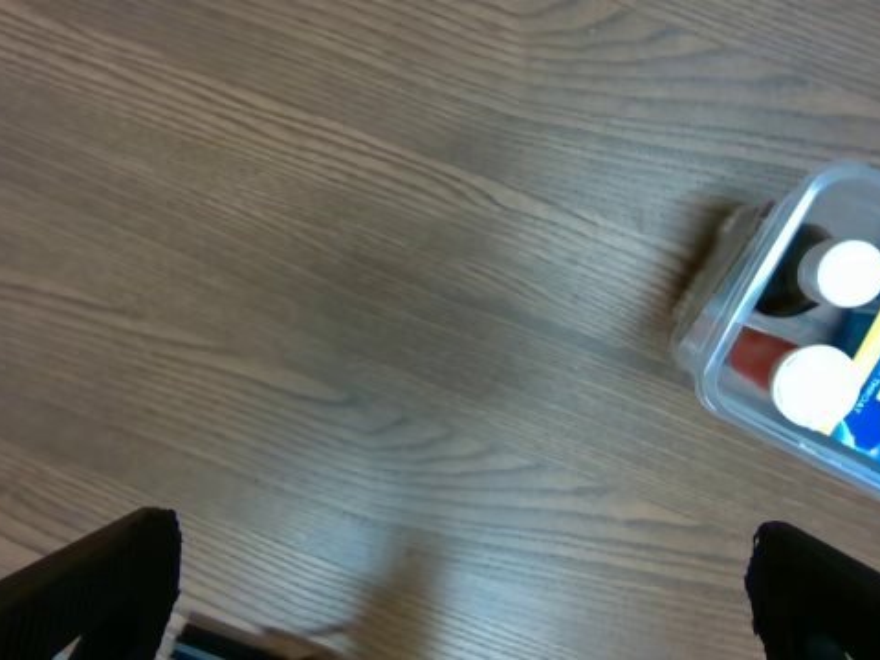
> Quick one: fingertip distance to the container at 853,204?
Around 0.293 m.
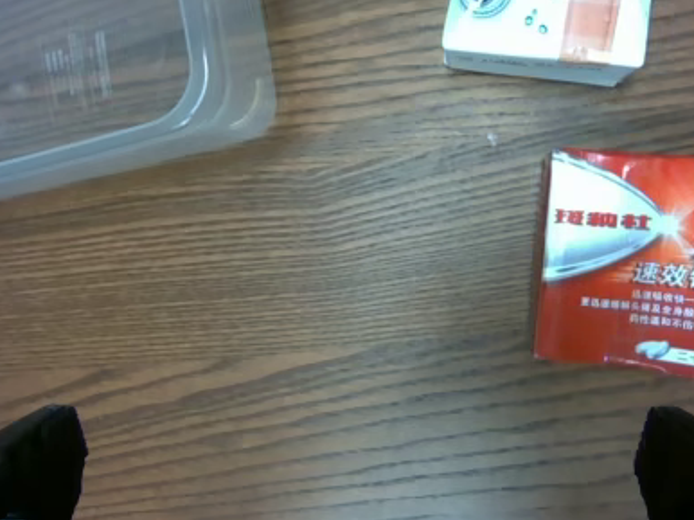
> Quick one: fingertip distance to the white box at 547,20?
Around 0.192 m.
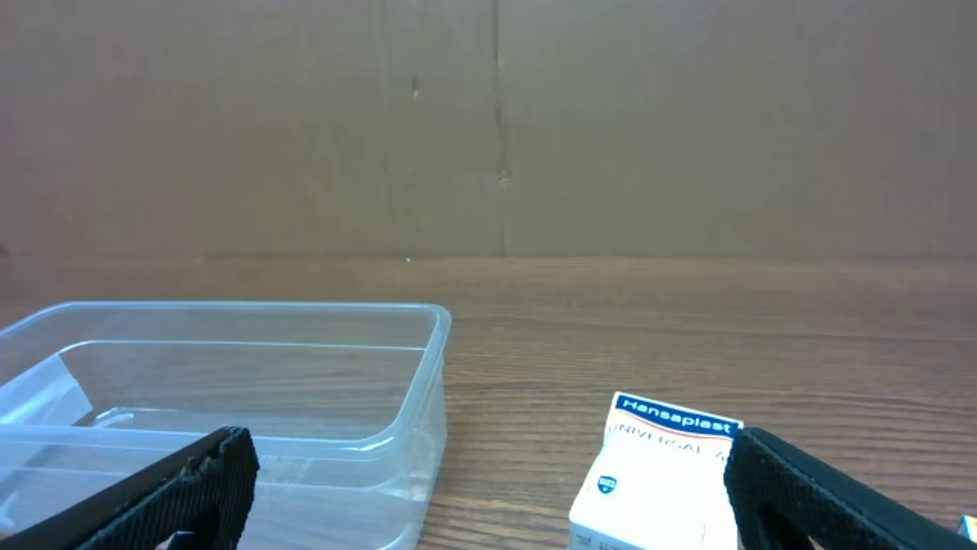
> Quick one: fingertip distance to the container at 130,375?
Around 0.413 m.
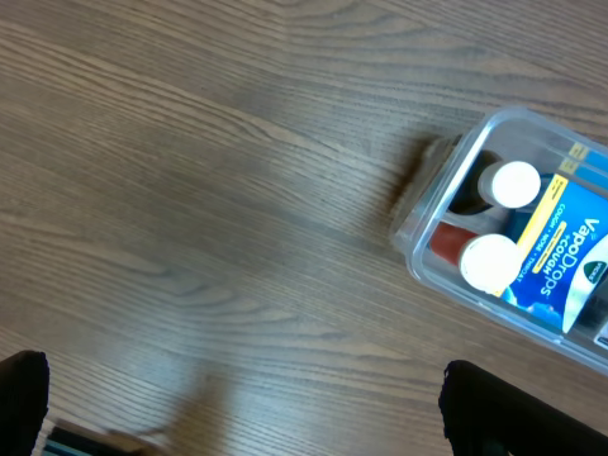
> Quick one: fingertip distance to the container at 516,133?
Around 0.290 m.
